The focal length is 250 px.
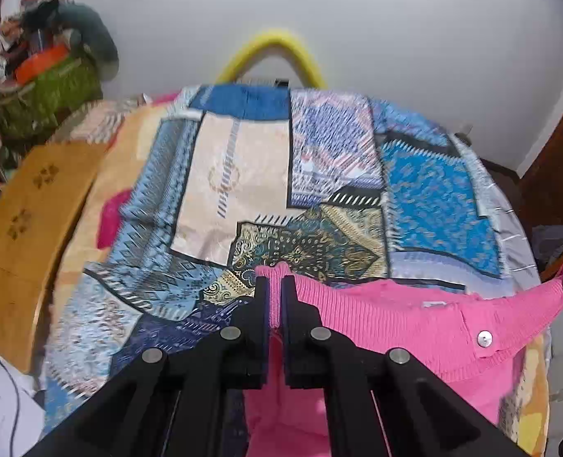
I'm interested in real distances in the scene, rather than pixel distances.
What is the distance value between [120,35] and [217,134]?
1.146m

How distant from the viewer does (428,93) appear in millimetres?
1106

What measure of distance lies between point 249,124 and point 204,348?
0.448 metres

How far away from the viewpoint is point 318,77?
108.6cm

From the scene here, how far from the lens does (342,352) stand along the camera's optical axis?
0.230ft

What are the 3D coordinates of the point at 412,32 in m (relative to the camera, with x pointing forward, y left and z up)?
(0.829, -0.646, 0.944)

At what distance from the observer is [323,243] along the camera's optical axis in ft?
1.117

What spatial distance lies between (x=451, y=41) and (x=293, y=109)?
3.860ft

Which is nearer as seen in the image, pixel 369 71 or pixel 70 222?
pixel 70 222

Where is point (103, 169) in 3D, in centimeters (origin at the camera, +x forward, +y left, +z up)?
(39.0, 34.3, 11.1)

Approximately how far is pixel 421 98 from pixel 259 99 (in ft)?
3.787

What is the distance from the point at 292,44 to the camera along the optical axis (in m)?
0.941

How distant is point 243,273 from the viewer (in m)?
0.303

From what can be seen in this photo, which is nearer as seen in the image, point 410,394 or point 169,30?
point 410,394

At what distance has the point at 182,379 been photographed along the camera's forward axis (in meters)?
0.064

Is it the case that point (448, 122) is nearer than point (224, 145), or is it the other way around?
point (224, 145)

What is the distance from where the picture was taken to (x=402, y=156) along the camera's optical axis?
431 millimetres

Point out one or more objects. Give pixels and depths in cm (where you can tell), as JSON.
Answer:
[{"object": "patchwork bedspread", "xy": [233, 185], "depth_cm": 39.8}, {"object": "pink knit cardigan", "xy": [411, 325]}, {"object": "snap button", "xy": [483, 339]}]
